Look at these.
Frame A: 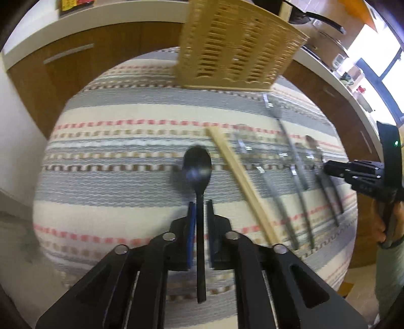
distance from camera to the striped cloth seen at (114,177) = 0.132 m
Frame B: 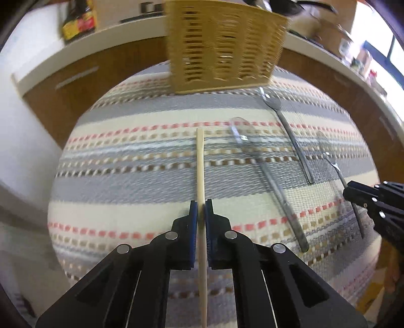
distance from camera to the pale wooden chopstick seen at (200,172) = 0.153 m
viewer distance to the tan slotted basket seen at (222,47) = 0.162 m
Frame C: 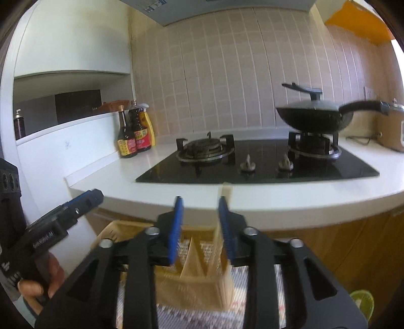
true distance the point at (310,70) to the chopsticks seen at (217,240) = 0.883 m
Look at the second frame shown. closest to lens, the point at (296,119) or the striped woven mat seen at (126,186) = the striped woven mat seen at (126,186)
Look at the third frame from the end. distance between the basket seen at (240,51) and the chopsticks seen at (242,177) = 0.164 m
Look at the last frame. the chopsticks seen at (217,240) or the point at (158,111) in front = the chopsticks seen at (217,240)
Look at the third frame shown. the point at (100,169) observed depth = 0.626 m
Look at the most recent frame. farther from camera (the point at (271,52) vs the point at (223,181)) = the point at (271,52)
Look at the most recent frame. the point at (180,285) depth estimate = 0.124 m
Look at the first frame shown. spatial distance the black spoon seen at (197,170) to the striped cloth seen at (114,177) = 0.081 m
